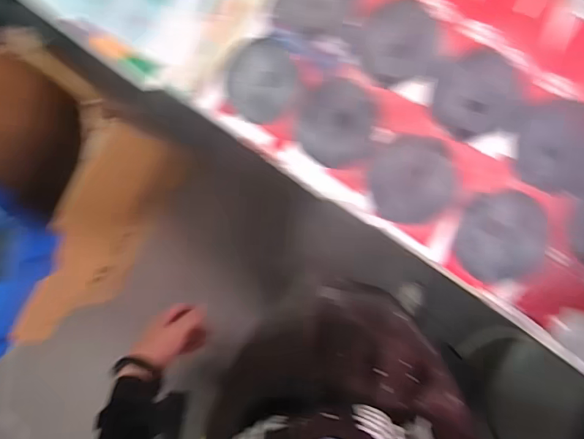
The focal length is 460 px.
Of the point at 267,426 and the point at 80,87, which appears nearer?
the point at 267,426

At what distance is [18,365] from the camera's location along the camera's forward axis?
6.032 ft

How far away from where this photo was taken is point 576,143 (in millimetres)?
705

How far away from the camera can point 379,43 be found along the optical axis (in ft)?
2.520

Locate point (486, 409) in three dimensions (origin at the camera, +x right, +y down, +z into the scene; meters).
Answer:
(0.633, 0.617, 1.485)

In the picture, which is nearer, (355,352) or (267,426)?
(267,426)

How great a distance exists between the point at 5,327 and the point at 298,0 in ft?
3.088

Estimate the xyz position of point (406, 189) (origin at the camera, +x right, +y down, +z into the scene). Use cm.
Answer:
(19.2, -5.0, 76.9)

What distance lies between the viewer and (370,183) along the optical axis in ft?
2.546

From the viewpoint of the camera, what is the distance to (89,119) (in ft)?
3.606

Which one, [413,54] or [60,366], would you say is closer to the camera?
[413,54]

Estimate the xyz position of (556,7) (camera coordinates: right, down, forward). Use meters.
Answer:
(0.420, -0.338, 0.728)

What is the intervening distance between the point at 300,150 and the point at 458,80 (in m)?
0.283

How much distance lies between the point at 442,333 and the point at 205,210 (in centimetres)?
108.5

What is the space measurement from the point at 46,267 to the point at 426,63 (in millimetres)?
920

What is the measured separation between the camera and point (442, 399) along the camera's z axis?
1.787ft

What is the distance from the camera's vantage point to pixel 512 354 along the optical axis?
143.4cm

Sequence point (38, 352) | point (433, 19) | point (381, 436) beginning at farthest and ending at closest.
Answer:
point (38, 352) > point (433, 19) > point (381, 436)

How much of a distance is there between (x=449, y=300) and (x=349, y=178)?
2.984ft

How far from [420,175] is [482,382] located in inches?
40.35

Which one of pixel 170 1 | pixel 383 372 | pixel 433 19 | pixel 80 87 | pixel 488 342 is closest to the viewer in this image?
pixel 383 372

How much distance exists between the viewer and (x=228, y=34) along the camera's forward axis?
0.827m

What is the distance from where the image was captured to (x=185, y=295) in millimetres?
2043
